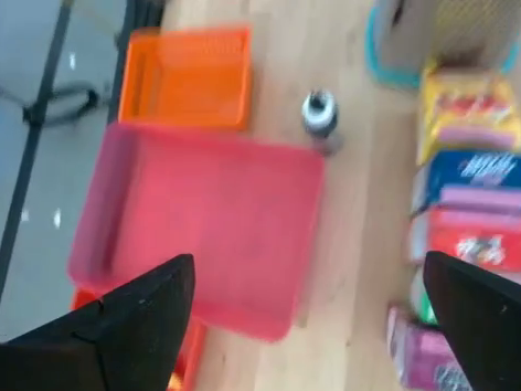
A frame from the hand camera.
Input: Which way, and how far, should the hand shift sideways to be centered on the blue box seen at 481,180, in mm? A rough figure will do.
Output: 139 to the right
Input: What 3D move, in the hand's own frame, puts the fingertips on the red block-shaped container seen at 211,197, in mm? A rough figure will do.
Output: 87 to the left, then 86 down, then 310 forward
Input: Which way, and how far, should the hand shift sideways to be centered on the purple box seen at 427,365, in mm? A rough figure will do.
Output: 94 to the right
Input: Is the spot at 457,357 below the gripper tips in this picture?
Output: yes
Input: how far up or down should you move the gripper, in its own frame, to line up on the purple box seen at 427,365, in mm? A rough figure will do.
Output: 131 down
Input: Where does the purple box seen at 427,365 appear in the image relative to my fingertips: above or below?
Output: below
